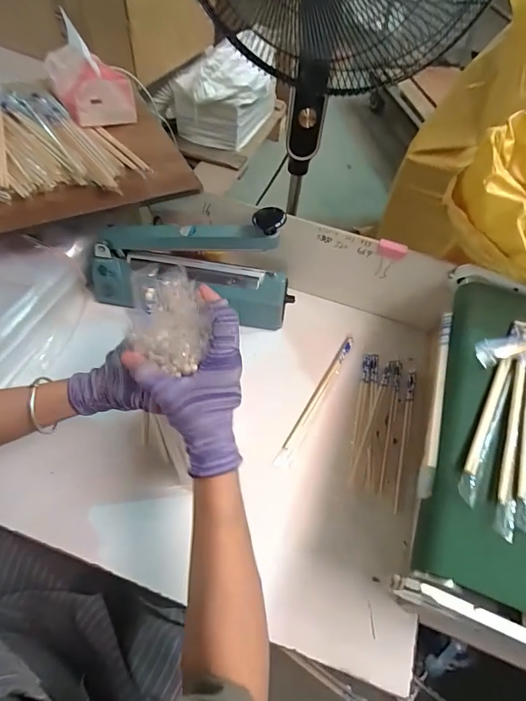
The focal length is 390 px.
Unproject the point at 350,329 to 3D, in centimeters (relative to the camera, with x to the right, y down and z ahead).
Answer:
(14.7, -3.6, 66.0)

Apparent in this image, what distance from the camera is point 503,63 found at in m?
0.98

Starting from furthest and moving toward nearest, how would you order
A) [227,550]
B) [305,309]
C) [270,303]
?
1. [305,309]
2. [270,303]
3. [227,550]

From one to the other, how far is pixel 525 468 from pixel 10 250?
715mm

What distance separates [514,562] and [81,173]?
67.3 centimetres

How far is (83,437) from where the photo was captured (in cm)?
52.9

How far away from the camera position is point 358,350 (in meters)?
0.64

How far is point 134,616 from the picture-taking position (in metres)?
0.44

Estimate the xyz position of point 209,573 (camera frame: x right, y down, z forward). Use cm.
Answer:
(-4.2, 17.5, 30.9)

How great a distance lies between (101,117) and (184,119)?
88.7 centimetres

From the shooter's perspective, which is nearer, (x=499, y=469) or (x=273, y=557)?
(x=499, y=469)

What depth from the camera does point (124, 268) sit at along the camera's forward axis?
61.2 cm

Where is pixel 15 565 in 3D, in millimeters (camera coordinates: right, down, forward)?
(-291, 252, 461)

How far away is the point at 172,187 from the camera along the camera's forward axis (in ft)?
1.94

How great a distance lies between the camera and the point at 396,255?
23.26 inches

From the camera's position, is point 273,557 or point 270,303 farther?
point 270,303

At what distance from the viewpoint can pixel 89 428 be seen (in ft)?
1.75

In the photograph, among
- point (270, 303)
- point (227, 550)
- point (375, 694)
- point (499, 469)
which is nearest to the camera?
point (227, 550)

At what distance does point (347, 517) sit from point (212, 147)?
55.69 inches

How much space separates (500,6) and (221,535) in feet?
7.01

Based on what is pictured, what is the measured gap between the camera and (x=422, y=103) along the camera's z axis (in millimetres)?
1862

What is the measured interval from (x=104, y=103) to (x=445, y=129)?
3.047 feet

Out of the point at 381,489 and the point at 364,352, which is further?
the point at 364,352
